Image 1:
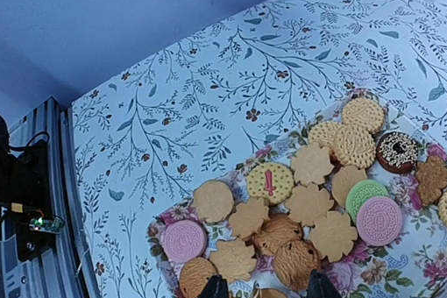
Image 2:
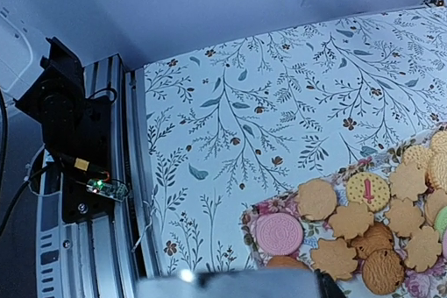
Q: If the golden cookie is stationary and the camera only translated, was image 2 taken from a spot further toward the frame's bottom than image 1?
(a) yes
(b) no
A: (b) no
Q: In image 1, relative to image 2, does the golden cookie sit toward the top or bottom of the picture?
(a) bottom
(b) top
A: (b) top
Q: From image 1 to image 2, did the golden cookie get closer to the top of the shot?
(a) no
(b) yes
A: (a) no
